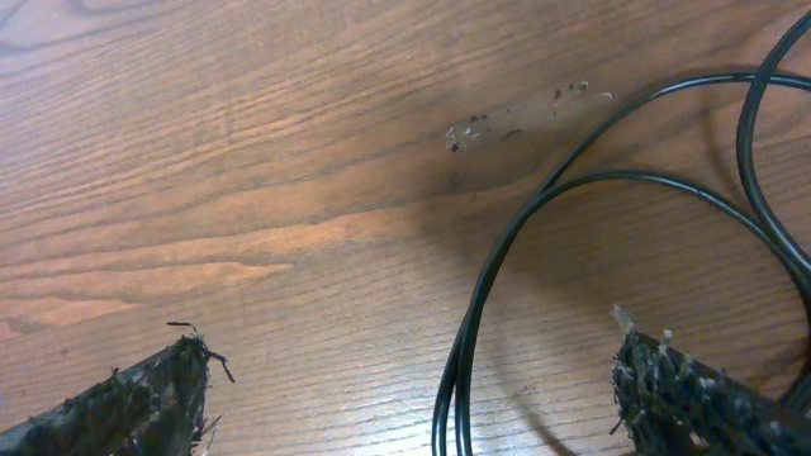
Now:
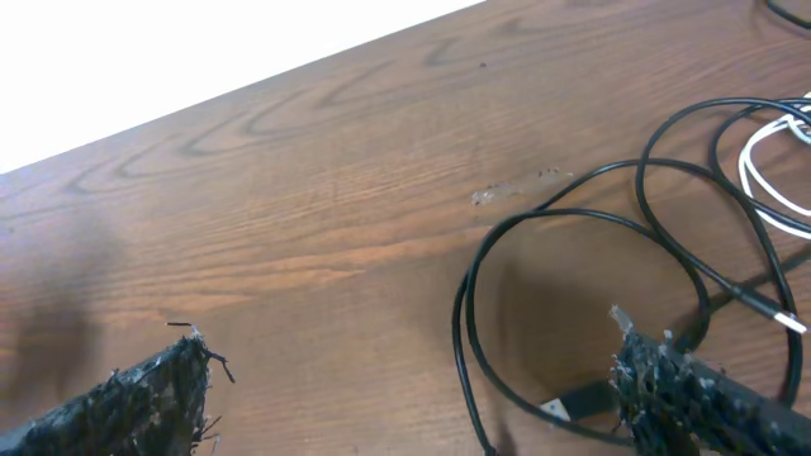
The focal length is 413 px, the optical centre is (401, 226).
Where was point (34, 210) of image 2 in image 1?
out of view
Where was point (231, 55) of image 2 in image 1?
out of view
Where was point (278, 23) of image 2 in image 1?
out of view
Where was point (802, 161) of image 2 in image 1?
out of view
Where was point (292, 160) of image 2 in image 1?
[156, 63]
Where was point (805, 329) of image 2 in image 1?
out of view
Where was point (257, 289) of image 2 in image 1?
[139, 293]
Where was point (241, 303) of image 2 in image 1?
[120, 314]
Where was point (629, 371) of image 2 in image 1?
on the gripper
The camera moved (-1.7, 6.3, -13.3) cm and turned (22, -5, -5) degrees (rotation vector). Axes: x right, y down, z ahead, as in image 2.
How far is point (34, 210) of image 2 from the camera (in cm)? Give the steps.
Same point in image 1: out of view, so can't triangulate
Depth by eye ≈ 56.8 cm
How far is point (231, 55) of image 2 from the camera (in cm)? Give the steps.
Same point in image 1: out of view, so can't triangulate
Depth by eye ≈ 53.1 cm
